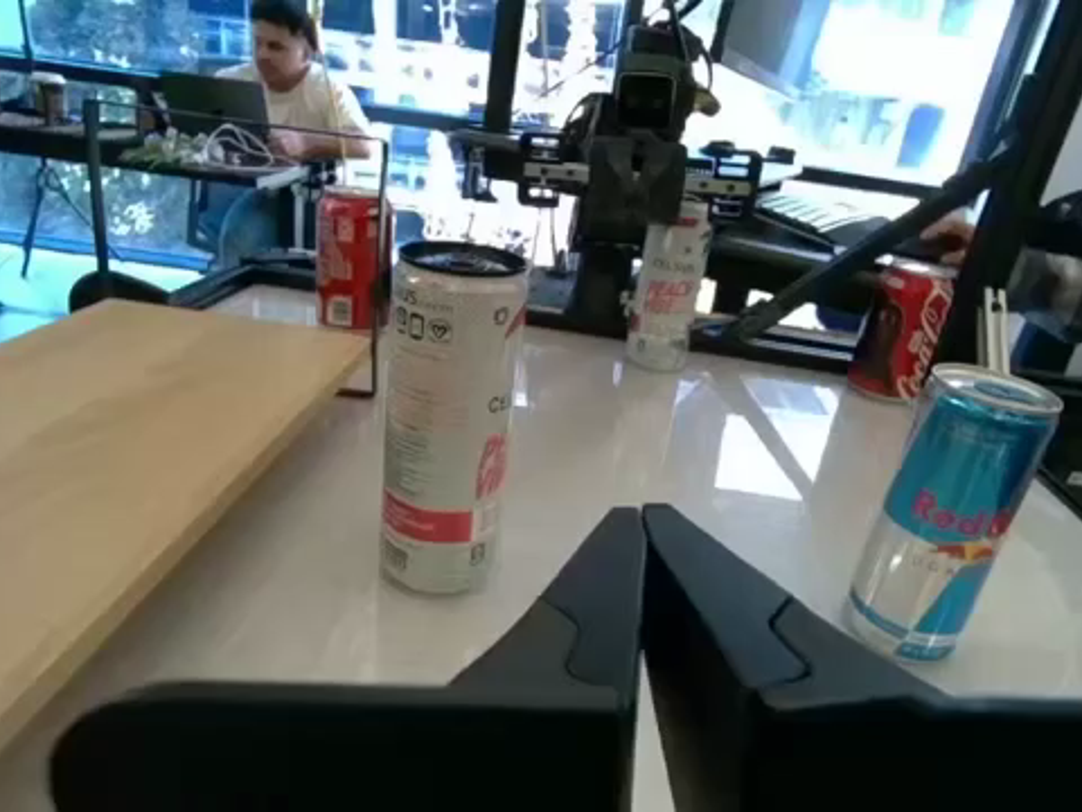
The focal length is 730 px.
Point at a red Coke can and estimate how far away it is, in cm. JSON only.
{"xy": [909, 312], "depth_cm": 64.4}
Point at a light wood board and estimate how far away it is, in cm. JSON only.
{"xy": [32, 474], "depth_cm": 31.6}
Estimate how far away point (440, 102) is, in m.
3.04
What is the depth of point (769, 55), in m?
1.07
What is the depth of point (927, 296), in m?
0.64
